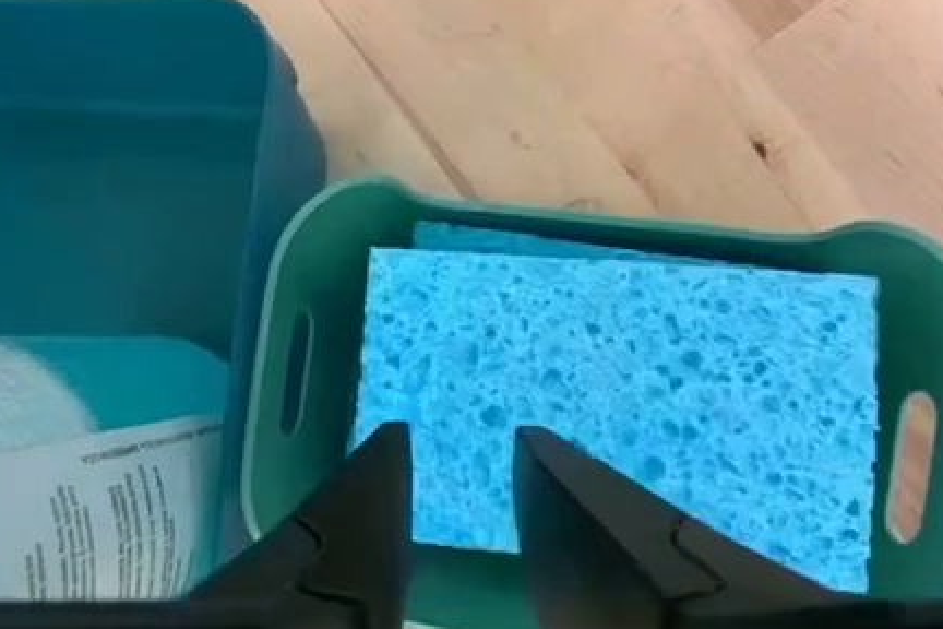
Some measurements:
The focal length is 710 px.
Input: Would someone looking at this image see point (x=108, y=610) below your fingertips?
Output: Yes.
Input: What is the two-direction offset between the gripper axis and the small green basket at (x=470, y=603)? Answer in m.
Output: It's 0.006 m right and 0.064 m down.
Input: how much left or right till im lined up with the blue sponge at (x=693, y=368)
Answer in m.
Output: About 0.048 m right.
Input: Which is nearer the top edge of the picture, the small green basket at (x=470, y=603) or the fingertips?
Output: The fingertips are closer to the top edge than the small green basket at (x=470, y=603).
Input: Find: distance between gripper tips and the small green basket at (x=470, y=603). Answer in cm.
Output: Approximately 7.7 cm.
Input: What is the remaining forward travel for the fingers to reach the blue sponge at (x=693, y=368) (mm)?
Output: 34 mm from the fingertips.
